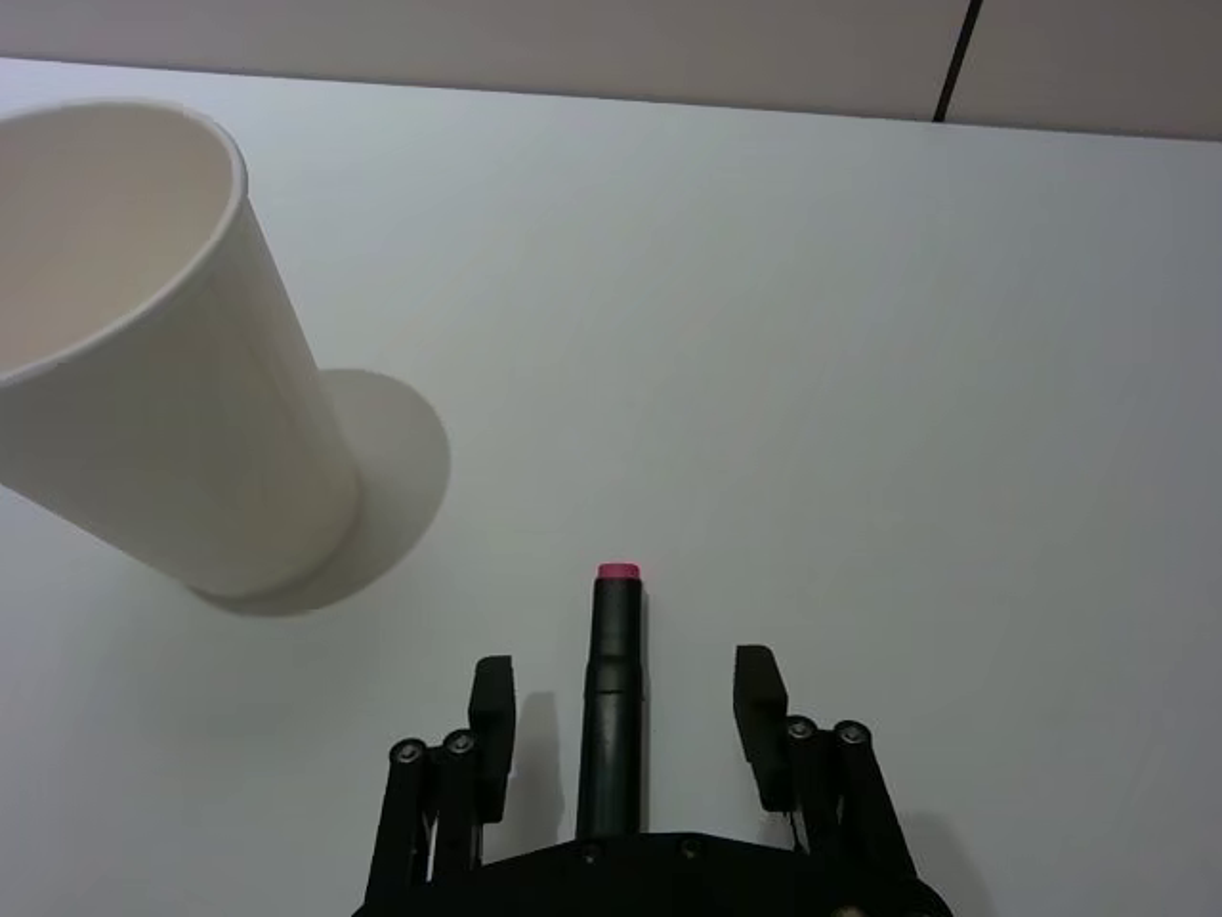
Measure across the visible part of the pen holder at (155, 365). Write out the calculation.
Actual size ≈ 12.0 cm
Edges: (180, 107), (180, 579)
Size in pixels = 579 - 107 = 472 px
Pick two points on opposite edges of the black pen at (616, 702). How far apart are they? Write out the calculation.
Actual size ≈ 1.5 cm
Edges: (585, 700), (644, 704)
Size in pixels = √((644 - 585)² + (704 - 700)²) = 59 px
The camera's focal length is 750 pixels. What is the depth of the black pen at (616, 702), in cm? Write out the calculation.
Depth = focal length × actual size / size in pixels = 750 × 1.5 / 59 = 19.1 cm
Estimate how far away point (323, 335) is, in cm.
29.0
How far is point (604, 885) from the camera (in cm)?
10.3
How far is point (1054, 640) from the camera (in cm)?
21.3
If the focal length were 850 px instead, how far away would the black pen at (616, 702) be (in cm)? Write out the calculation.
Depth = focal length × actual size / size in pixels = 850 × 1.5 / 59 = 21.6 cm
